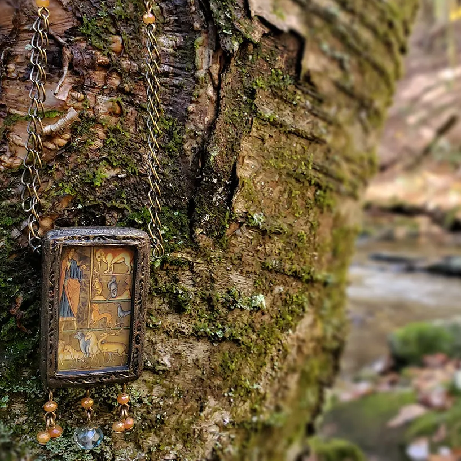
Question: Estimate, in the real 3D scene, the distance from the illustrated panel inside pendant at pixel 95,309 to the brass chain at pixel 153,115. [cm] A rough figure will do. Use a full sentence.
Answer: The distance of the illustrated panel inside pendant at pixel 95,309 from the brass chain at pixel 153,115 is about 6 cm.

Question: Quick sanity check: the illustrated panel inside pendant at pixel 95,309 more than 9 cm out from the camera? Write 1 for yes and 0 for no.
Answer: 1

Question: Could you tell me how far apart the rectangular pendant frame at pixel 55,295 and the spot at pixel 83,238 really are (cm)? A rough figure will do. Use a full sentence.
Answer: The distance of the rectangular pendant frame at pixel 55,295 from the spot at pixel 83,238 is about 2 cm.

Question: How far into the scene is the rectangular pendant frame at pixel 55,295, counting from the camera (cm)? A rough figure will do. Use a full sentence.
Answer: The rectangular pendant frame at pixel 55,295 is at a depth of 19 cm.

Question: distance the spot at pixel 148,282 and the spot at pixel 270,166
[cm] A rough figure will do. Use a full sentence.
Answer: The distance of the spot at pixel 148,282 from the spot at pixel 270,166 is about 5 cm.

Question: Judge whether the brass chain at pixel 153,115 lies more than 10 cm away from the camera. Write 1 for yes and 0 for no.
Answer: 1

